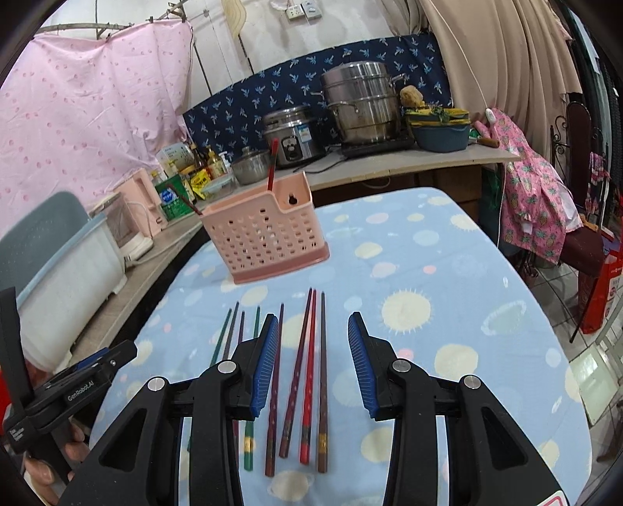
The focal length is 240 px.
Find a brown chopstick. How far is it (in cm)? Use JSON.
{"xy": [323, 422], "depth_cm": 19.3}
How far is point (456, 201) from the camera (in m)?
0.765
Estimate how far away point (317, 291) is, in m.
0.354
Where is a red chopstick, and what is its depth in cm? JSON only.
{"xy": [284, 448], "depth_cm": 17.6}
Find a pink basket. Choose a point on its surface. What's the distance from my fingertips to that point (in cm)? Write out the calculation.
Where the fingertips would meet: at (315, 328), depth ≈ 12.9 cm
Pink basket: at (264, 234), depth ≈ 38.0 cm
Ahead = object depth − fingertip depth = 38.0 − 12.9 = 25.1 cm
Right of the fingertips ≈ -7.8 cm
Down from the fingertips ≈ -8.0 cm
Distance = √(ahead² + right² + down²) = √(25.1² + (-7.8)² + (-8.0)²) = 27.5 cm
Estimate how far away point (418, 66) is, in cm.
77.9
